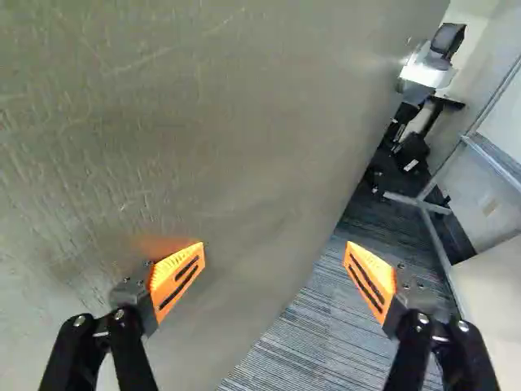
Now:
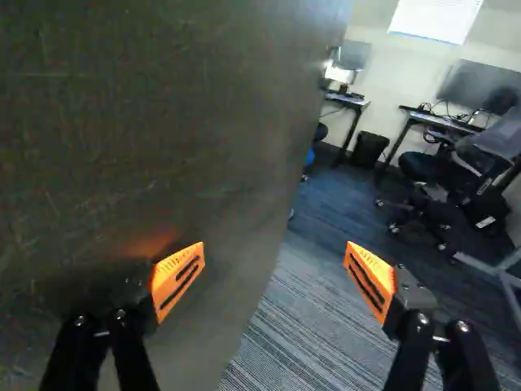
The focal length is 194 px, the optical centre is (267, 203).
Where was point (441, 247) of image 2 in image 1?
[374, 190]
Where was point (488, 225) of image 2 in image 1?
[413, 167]
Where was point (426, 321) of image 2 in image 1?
on the gripper
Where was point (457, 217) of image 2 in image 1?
[388, 164]
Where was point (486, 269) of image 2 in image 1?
[409, 201]
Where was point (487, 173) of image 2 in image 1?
[400, 119]
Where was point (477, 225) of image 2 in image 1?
[405, 168]
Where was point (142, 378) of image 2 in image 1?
on the gripper
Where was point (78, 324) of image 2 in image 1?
on the gripper
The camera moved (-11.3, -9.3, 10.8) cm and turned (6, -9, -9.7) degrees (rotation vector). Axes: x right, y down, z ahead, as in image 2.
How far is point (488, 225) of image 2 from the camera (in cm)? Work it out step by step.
Same point in image 1: (413, 167)
Lens distortion: too large to triangulate
Depth by eye: about 179.8 cm
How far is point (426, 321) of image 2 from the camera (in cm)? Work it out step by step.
Same point in image 1: it moves with the camera, so can't triangulate
Depth by eye: about 10.2 cm
